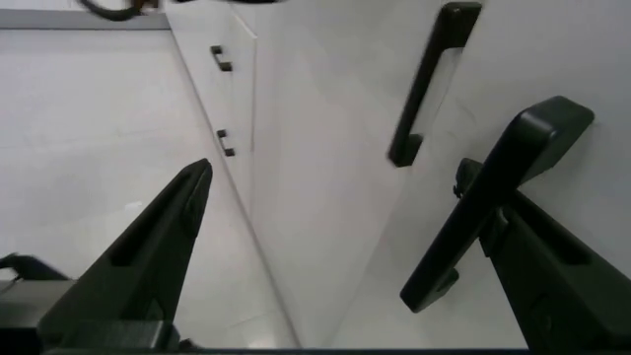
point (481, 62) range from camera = 15 centimeters.
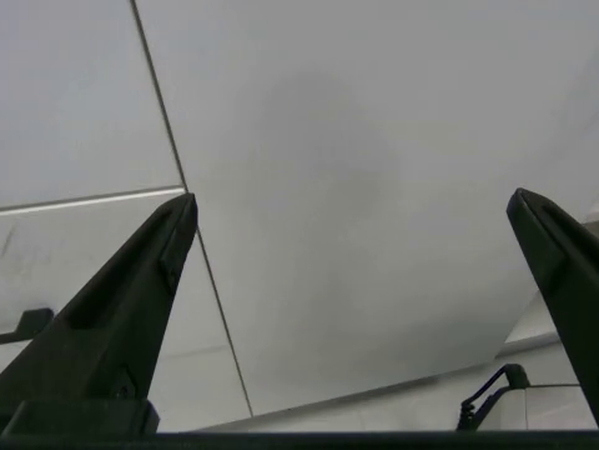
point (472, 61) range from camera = 27 centimeters.
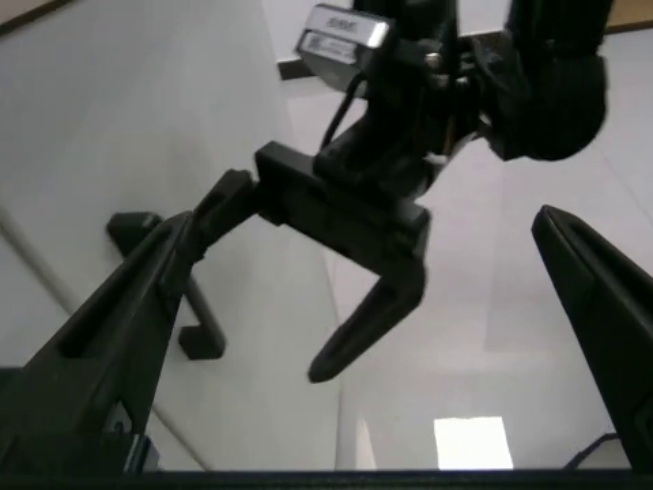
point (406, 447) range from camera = 76 centimeters.
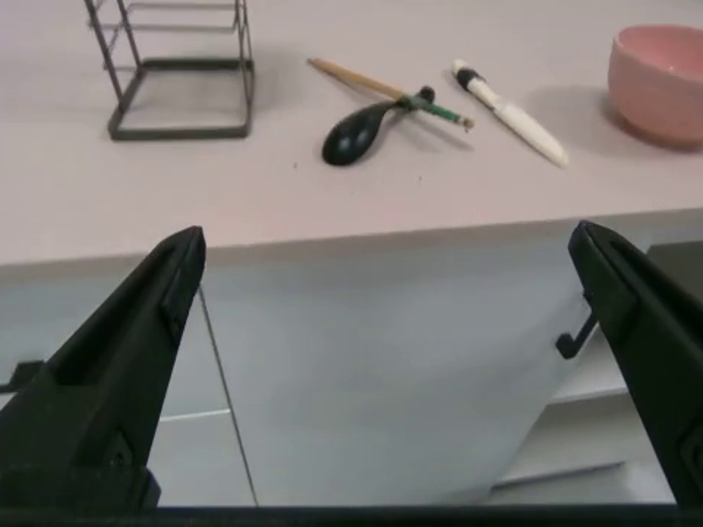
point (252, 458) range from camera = 56 centimeters.
